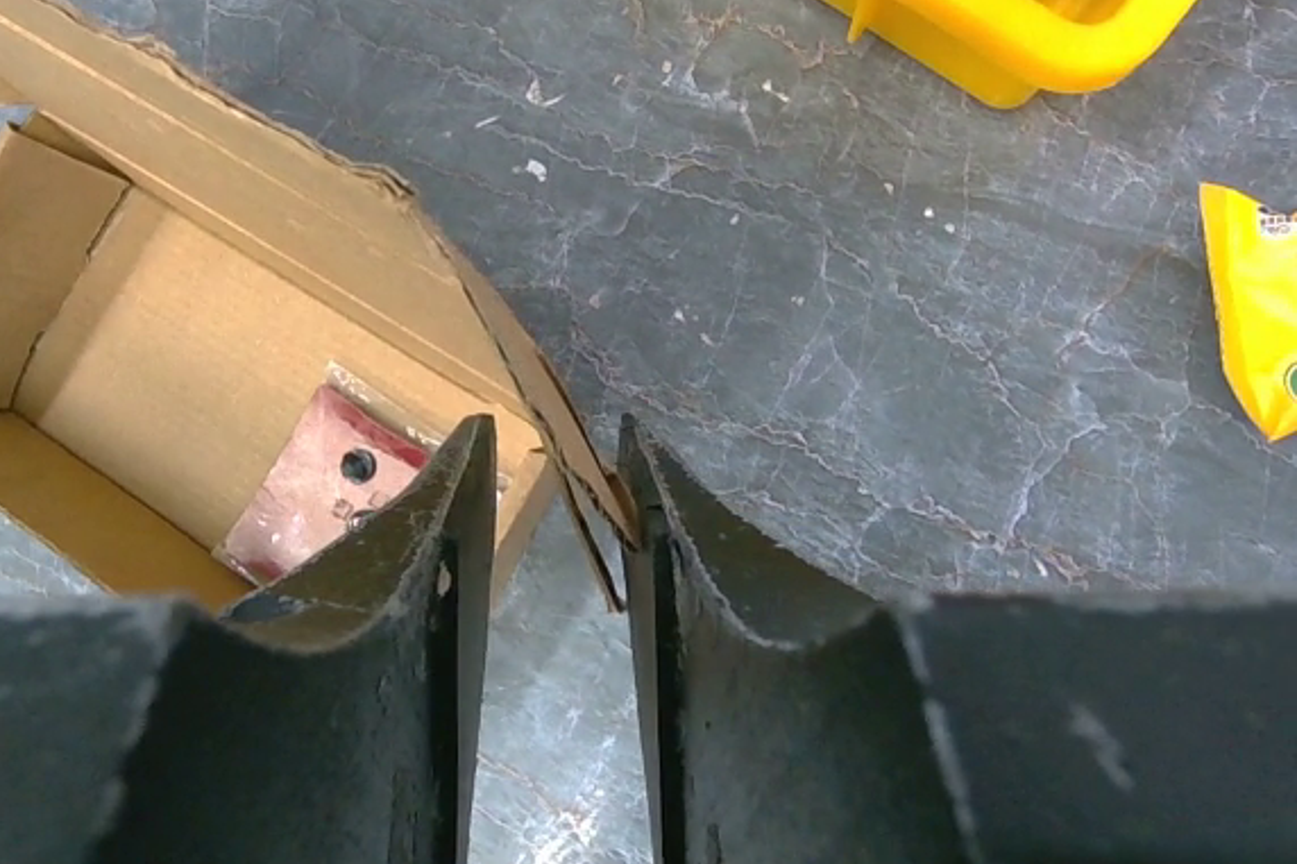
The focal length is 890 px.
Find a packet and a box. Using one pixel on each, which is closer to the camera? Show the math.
Packet: at (1248, 234), depth ≈ 22.2 cm
Box: at (141, 291), depth ≈ 29.3 cm
Depths: 22.2 < 29.3
Closer: packet
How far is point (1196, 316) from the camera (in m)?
0.240
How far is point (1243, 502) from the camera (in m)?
0.231
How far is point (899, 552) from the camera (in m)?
0.244
